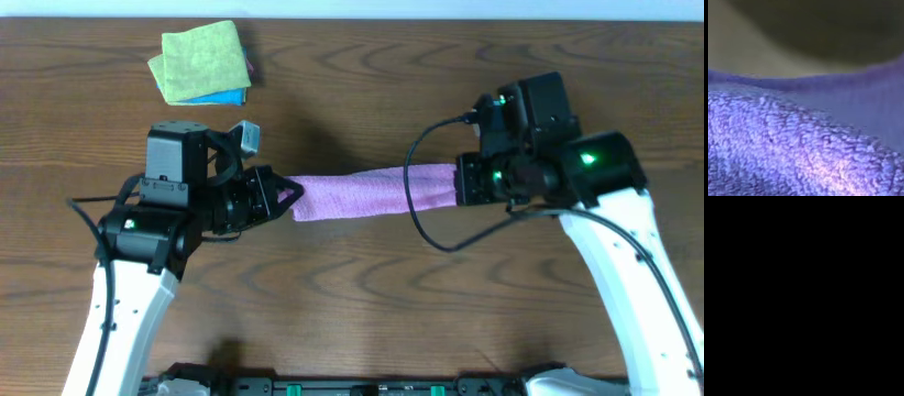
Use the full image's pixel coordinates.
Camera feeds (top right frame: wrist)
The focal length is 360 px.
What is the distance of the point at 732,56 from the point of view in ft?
1.332

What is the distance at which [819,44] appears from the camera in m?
0.355

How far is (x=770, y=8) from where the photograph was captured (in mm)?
380

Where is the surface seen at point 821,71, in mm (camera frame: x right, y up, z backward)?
(16, 25, -355)

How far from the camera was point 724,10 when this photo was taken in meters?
0.408

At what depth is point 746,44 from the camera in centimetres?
39.6

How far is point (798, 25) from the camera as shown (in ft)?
1.200

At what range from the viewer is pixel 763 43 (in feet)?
1.267

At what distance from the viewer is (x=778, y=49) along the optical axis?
37.8 cm

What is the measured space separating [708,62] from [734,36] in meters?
0.044

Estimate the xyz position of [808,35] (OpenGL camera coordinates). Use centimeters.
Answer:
(0.4, 6.0, -36.1)
